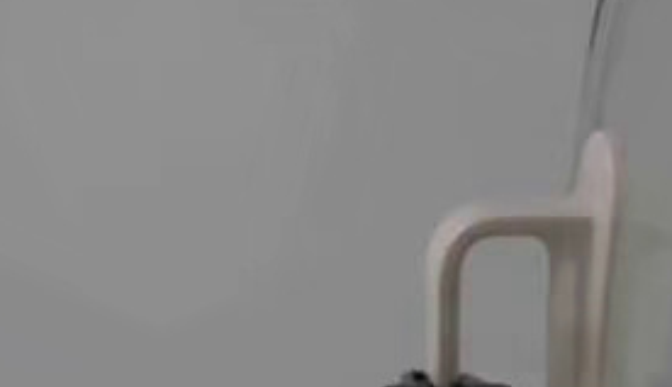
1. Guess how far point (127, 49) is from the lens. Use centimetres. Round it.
Roughly 55 centimetres
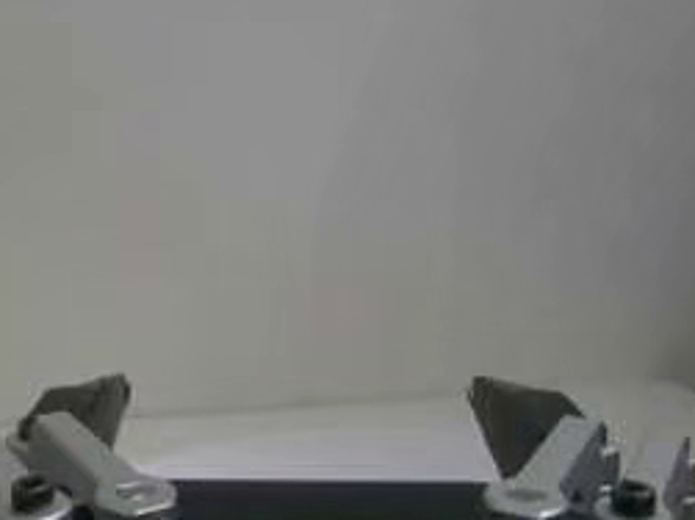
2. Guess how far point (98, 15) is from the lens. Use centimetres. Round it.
Roughly 65 centimetres
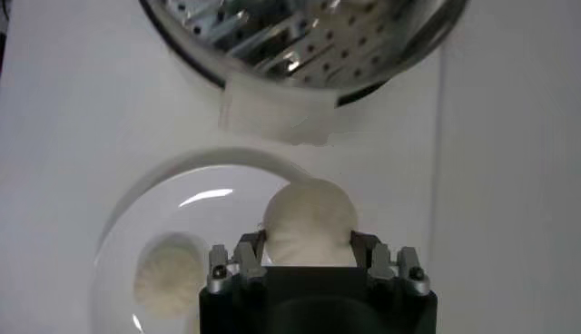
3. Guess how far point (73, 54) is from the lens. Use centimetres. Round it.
Roughly 38 centimetres
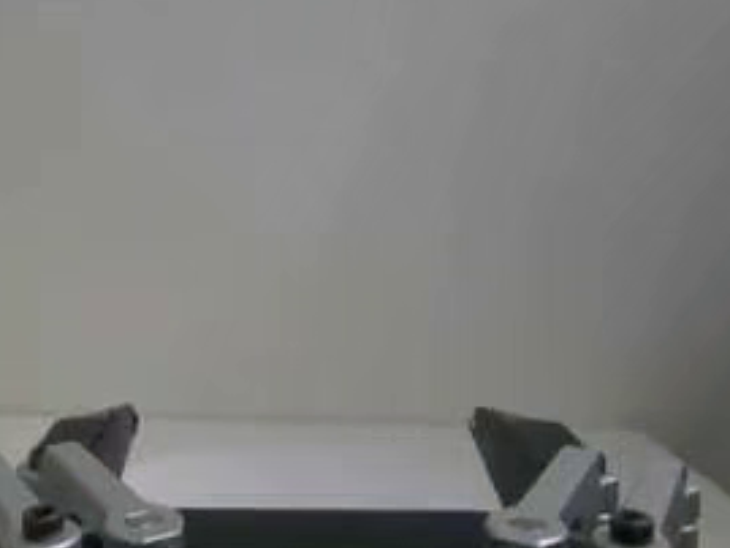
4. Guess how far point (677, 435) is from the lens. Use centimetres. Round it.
Roughly 76 centimetres
